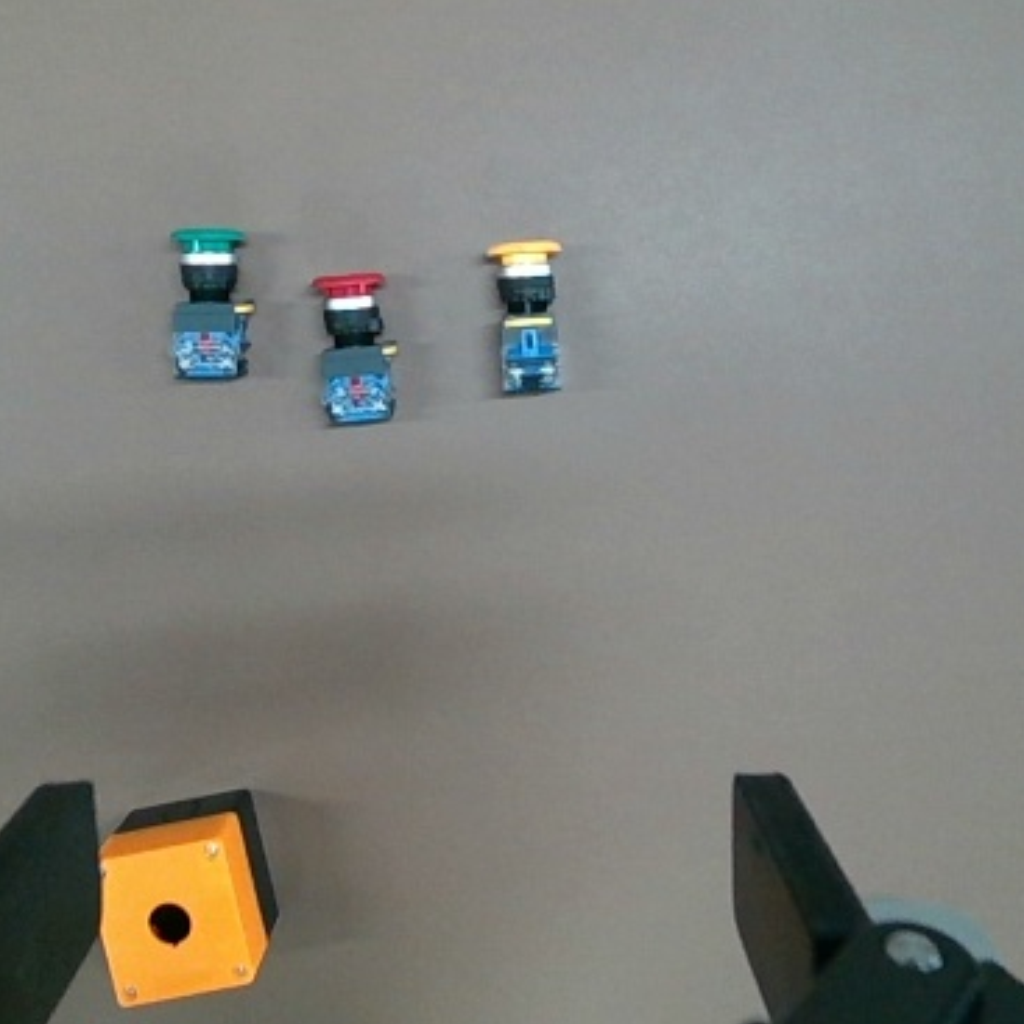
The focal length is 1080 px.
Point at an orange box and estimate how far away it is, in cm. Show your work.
Pixel: (185, 871)
Edge pixels: (166, 804), (203, 991)
Size in the image = √((203 − 166)² + (991 − 804)²) = 191 px
Actual size ≈ 9.8 cm
Depth = focal length × actual size / size in the image = 1080 × 9.8 / 191 = 55.4 cm
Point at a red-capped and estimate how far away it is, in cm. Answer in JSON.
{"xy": [341, 285], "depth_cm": 56.1}
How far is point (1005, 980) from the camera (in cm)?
10.7
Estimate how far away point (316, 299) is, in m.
0.591
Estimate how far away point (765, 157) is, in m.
0.582
